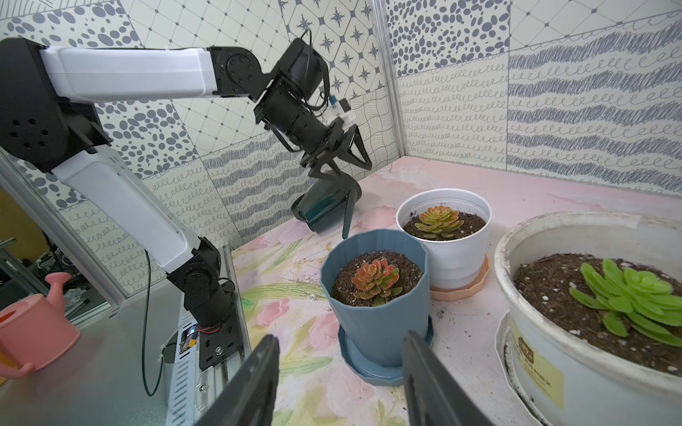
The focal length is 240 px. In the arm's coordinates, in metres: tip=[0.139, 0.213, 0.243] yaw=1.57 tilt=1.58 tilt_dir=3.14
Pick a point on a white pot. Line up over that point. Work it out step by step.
White pot: at (455, 258)
Where the gripper would land: below the image
Gap right in the image ~ 0.121 m
Gap up in the image ~ 0.195 m
Image right, in the arm's axes = (cos(yaw), sin(yaw)) = (cos(1.57), sin(1.57)) = (0.001, 1.000)
Image up, in the arm's axes = (-sin(yaw), cos(yaw)) = (-1.000, 0.001)
Move = gap right * image right + gap up * image up = 0.121 * (0.001, 1.000) + 0.195 * (-1.000, 0.001) = (-0.195, 0.121) m
Goal = tip + move = (0.139, 0.213) + (-0.195, 0.121) = (-0.056, 0.334) m
Distance to move = sqrt((-0.195)**2 + 0.121**2) = 0.229 m
Lined up before moving (within 0.02 m)? 0.229 >= 0.02, so no
